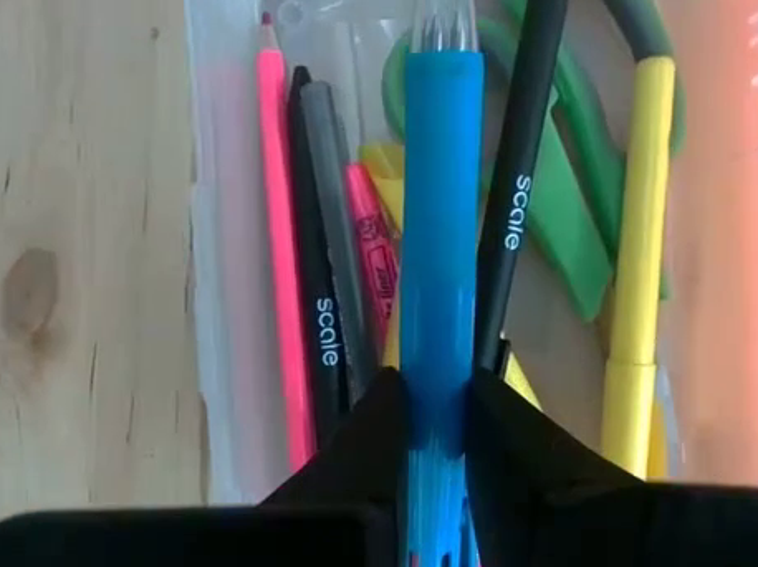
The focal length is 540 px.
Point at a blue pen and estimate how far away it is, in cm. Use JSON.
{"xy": [444, 65], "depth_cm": 8.5}
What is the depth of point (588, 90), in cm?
13.7
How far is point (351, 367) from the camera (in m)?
0.144
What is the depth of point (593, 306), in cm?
14.1
